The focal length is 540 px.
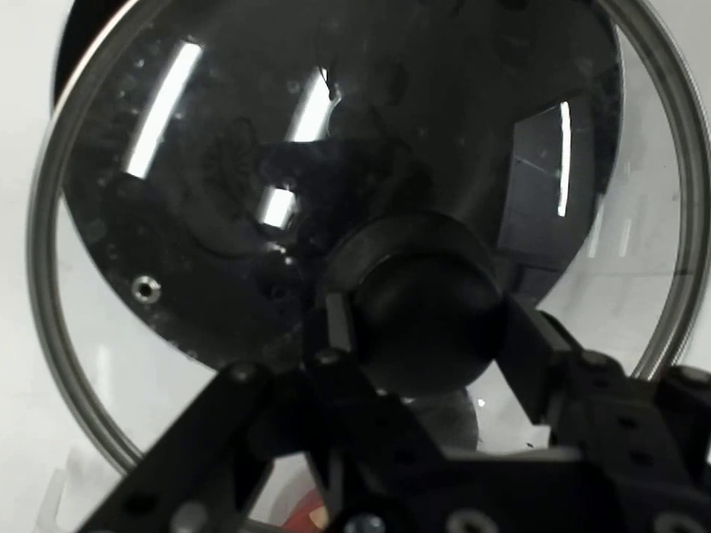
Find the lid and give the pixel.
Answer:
(264,296)

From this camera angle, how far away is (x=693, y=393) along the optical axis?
118mm

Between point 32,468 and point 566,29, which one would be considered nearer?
point 566,29

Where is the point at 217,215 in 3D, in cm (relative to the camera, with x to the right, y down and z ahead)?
(-5.0, -1.8, 19.5)

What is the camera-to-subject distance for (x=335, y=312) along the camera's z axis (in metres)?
0.152

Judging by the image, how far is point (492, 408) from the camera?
426mm

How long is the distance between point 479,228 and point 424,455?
135 mm

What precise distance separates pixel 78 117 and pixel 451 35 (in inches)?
5.13

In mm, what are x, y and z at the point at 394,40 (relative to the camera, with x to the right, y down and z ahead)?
(13, -78, 189)

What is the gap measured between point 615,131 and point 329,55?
0.364 ft

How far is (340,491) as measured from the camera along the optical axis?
4.22 inches

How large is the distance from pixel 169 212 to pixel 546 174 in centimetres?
14.1

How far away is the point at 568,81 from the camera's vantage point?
0.660 ft

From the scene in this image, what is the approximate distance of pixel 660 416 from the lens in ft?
0.338

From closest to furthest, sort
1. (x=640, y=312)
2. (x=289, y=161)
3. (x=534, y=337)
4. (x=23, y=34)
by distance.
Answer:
(x=534, y=337) < (x=289, y=161) < (x=23, y=34) < (x=640, y=312)

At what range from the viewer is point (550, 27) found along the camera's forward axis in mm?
195

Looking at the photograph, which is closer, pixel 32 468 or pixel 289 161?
pixel 289 161

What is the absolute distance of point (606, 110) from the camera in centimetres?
20.7
